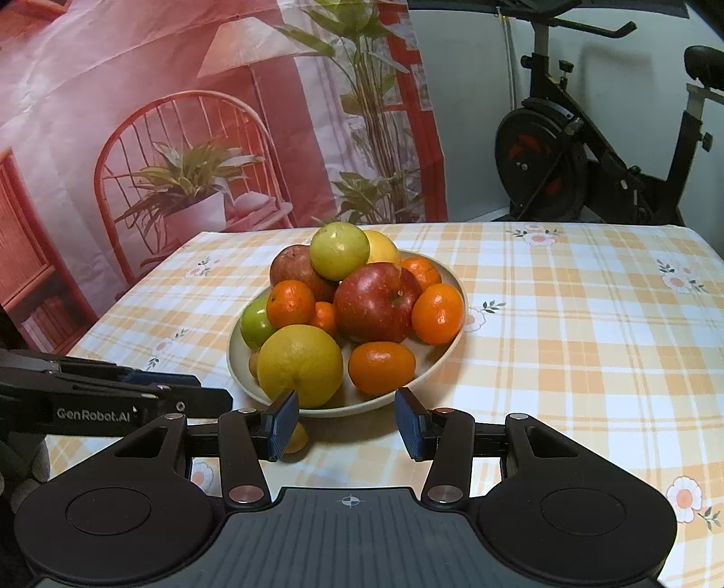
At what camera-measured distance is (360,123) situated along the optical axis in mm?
756

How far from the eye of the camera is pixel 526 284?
0.275m

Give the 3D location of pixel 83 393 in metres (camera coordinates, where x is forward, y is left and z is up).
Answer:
(0.101, 0.105, -0.031)

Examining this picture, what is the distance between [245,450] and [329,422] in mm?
149

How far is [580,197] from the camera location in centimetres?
91.9

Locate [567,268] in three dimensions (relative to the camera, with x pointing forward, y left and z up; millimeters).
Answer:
(276, -215, 46)

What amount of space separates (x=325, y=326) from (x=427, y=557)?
215 millimetres

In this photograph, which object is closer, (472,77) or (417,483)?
(417,483)

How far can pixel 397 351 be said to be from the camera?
20.8cm

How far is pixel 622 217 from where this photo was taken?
30.56 inches

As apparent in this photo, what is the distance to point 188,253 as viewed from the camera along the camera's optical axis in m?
0.570

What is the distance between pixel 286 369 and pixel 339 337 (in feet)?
0.249

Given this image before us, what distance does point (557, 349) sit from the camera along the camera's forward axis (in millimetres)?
210

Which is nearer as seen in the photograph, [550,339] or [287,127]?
[550,339]

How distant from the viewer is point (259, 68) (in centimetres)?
57.1

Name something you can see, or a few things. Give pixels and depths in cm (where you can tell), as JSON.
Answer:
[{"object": "heaped plate", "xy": [426, 359]}, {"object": "orange-plaid floral tablecloth", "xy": [566, 317], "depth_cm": 23.0}]

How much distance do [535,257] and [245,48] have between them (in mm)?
698

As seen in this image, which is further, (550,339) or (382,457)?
(550,339)
